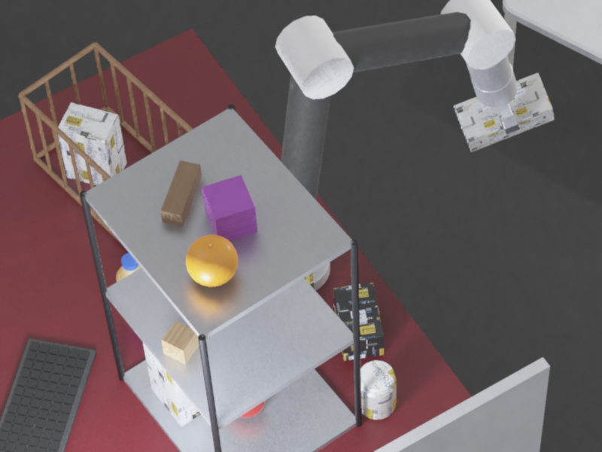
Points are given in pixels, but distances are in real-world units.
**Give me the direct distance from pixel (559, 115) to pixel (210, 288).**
I'd say 2.10 m.

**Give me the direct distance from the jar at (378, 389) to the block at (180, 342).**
I'd say 0.40 m.

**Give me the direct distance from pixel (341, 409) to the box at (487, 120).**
I'd say 0.59 m.

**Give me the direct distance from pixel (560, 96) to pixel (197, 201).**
I'd say 2.04 m.

